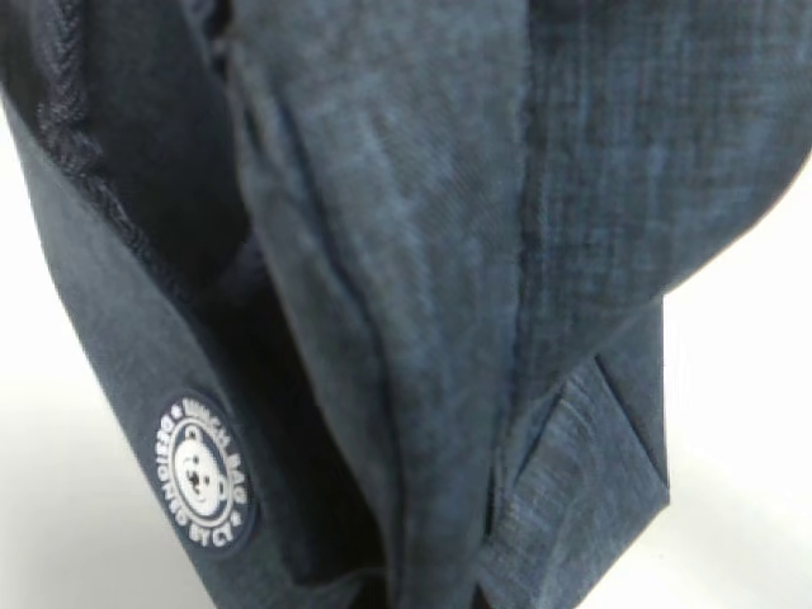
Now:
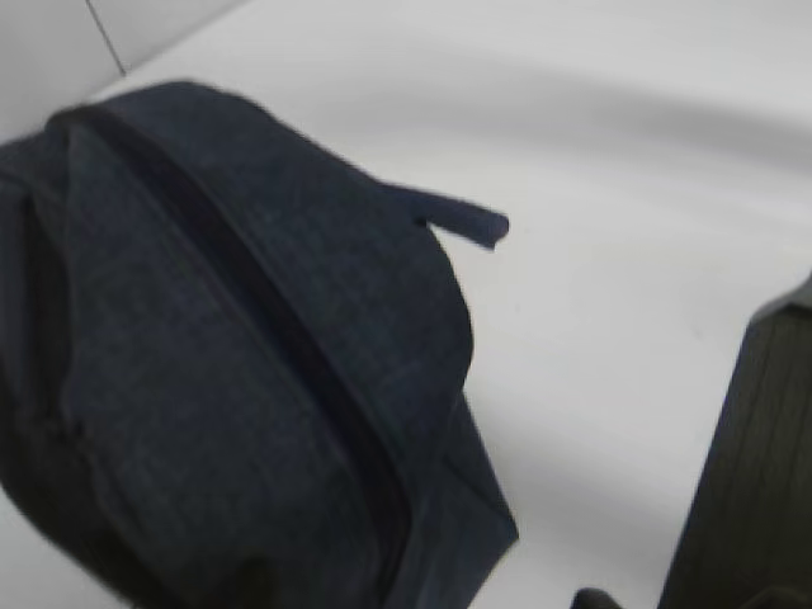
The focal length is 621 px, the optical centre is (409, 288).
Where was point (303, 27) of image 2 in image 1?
out of view
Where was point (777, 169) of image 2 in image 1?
out of view
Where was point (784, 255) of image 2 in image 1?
out of view
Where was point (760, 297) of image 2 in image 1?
out of view
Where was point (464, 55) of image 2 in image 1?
out of view
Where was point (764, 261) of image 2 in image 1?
out of view
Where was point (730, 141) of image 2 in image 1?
out of view
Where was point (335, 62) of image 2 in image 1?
out of view
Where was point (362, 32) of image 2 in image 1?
out of view
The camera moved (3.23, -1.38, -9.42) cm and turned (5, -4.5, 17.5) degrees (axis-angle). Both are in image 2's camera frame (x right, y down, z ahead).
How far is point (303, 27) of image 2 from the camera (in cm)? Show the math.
In image 1: out of view, so can't triangulate
Estimated depth ~ 50.1 cm
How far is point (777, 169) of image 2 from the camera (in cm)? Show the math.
In image 1: out of view, so can't triangulate
Estimated depth ~ 38.3 cm
